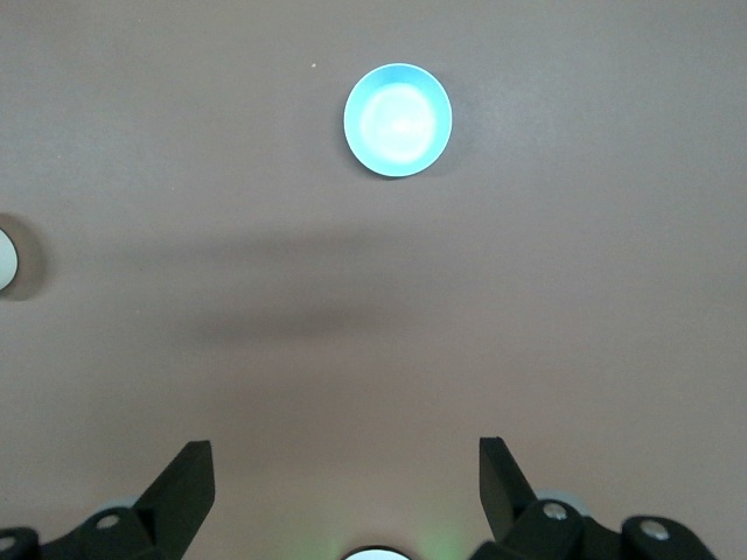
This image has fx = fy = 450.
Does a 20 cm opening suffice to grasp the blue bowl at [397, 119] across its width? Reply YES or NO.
YES
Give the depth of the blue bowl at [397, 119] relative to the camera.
approximately 53.8 cm
